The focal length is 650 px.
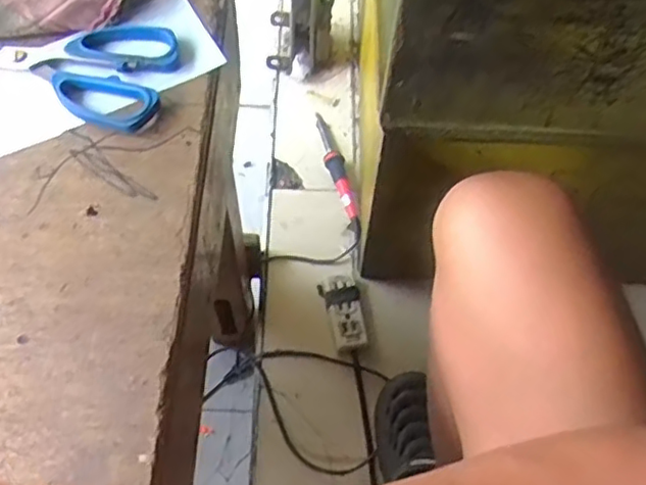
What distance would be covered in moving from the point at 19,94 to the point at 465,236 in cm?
32.0

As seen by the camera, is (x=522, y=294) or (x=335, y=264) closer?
(x=522, y=294)

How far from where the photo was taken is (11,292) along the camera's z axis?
37.8 cm

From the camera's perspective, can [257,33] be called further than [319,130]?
Yes

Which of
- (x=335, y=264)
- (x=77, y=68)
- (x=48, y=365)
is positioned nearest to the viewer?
(x=48, y=365)

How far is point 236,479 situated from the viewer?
962mm

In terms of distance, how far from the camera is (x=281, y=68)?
1168 mm

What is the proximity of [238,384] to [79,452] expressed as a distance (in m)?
0.70

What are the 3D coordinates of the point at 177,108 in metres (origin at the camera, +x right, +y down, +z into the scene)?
(-0.102, -0.094, 0.455)

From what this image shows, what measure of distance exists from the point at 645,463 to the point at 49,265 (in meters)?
0.34

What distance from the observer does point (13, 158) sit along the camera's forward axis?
0.42m

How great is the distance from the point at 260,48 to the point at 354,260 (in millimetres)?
518

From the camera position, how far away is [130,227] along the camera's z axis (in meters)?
0.41

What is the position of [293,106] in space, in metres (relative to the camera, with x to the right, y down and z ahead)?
(-0.052, -0.235, 1.133)

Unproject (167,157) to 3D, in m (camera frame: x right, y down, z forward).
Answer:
(-0.103, -0.056, 0.432)

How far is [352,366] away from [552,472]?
1.902 feet

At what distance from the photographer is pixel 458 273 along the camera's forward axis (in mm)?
450

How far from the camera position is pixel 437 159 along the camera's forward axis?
0.71m

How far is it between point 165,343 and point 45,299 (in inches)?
3.06

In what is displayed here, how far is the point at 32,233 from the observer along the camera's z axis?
1.312ft

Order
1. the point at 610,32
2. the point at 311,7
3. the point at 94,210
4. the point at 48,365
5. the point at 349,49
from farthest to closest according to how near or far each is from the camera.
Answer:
1. the point at 349,49
2. the point at 311,7
3. the point at 610,32
4. the point at 94,210
5. the point at 48,365

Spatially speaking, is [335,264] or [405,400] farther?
[335,264]

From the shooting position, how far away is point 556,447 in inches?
12.39
